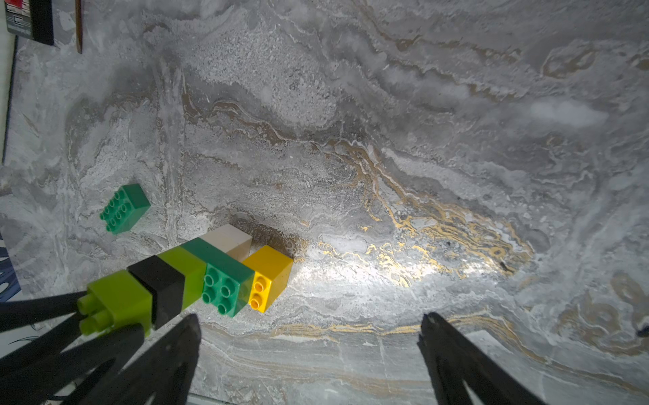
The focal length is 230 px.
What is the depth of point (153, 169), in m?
0.27
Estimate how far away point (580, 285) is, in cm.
13.9
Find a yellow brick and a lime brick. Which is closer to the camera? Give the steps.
Yellow brick: pixel (271, 265), depth ~ 20.2 cm
Lime brick: pixel (188, 265), depth ~ 17.5 cm
Depths: 17.5 < 20.2
Closer to the camera: lime brick
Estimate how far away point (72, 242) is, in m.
0.37
